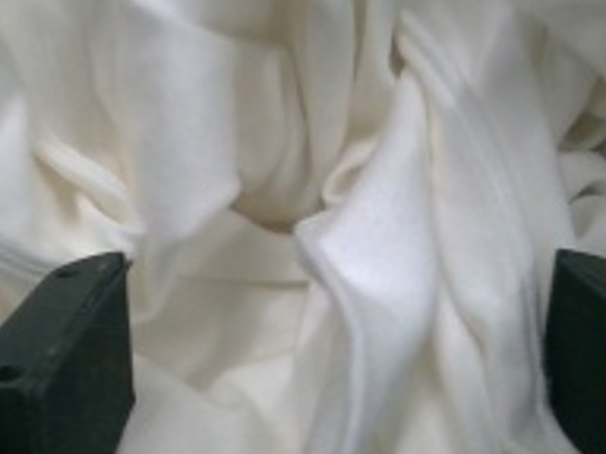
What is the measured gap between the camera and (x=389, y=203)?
0.090 metres

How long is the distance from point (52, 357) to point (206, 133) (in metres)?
0.037

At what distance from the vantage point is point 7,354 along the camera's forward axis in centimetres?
7.0

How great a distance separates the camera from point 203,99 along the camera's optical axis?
93 mm

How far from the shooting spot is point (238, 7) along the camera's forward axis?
0.096 m

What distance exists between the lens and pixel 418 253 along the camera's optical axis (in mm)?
90

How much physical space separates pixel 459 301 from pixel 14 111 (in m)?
0.071

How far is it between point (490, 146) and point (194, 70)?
4.1cm

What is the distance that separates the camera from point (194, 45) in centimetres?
9.2

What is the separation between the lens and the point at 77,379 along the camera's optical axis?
0.245 ft

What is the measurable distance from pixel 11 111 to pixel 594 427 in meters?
0.094

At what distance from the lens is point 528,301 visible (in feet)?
0.308

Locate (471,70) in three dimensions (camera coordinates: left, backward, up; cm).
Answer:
(-2.3, -9.5, 2.1)

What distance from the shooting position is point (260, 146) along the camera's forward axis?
0.098 metres

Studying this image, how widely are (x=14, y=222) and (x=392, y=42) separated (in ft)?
0.198

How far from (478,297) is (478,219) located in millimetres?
11

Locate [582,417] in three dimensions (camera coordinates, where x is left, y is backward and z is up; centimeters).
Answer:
(-3.6, -8.9, -2.5)

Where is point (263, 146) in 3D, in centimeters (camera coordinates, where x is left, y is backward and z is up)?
(0.6, -9.8, 1.1)
